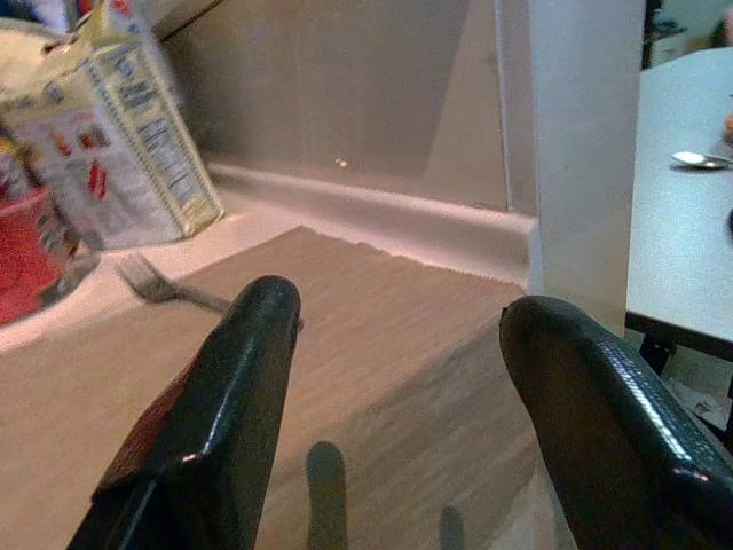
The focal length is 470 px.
For the spot at column 481, row 136 versus the spot at column 70, row 474, the deeper object is the spot at column 481, row 136.
The camera sees the spot at column 498, row 241 at a depth of 26 cm.
In camera coordinates, the spot at column 80, row 269 has a depth of 45 cm.
Along the camera's viewing axis, the spot at column 97, row 183 is 44 cm out.
